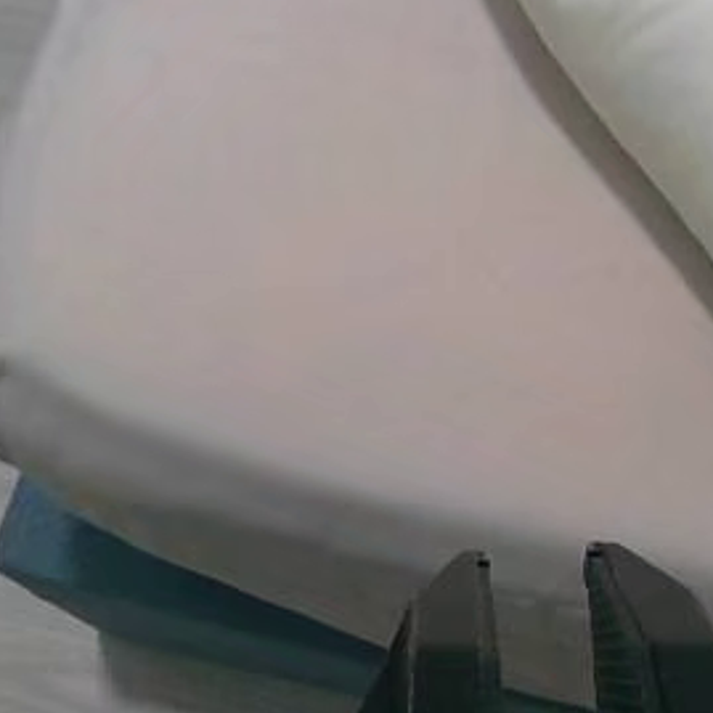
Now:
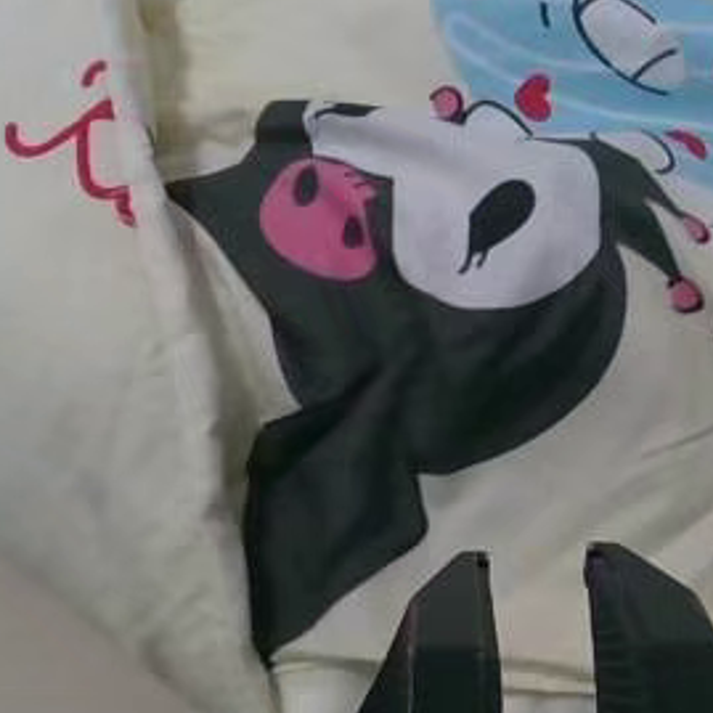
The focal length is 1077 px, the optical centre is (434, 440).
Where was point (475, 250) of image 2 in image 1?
out of view
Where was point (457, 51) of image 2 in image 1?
out of view
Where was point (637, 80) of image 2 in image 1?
out of view
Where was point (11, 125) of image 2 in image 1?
out of view
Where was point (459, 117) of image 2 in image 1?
out of view
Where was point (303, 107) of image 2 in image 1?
out of view
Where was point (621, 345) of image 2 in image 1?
out of view
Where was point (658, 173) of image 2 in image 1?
out of view
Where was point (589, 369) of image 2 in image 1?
out of view
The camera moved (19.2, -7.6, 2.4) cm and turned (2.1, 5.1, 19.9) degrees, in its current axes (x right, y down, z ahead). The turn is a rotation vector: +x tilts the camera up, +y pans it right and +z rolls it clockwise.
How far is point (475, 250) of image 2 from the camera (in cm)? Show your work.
In image 1: out of view, so can't triangulate
Depth: about 28.8 cm
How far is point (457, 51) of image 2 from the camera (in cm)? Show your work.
In image 1: out of view, so can't triangulate
Depth: about 33.2 cm
